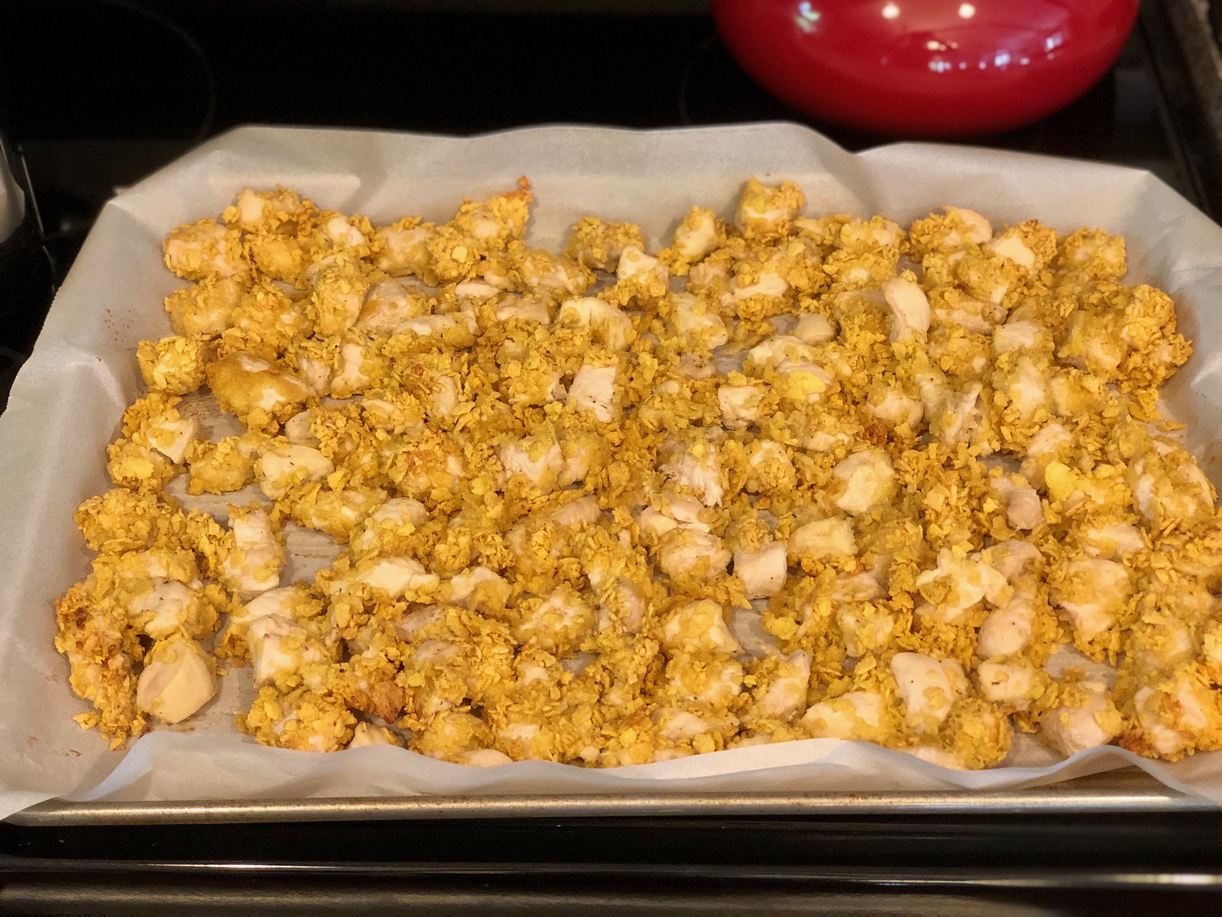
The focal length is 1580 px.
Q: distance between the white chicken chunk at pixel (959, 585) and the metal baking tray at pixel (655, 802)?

15 cm

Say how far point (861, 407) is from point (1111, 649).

14 cm

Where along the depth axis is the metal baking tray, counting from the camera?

56 cm

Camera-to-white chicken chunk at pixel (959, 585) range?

61 cm

